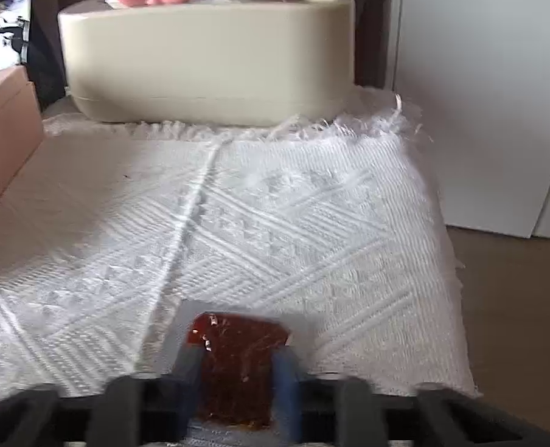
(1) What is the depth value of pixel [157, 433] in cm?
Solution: 8.8 cm.
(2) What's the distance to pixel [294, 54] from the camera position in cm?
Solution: 29.8 cm.
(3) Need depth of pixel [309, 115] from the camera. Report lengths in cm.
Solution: 32.7 cm.
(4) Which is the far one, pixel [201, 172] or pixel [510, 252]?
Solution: Pixel [510, 252].
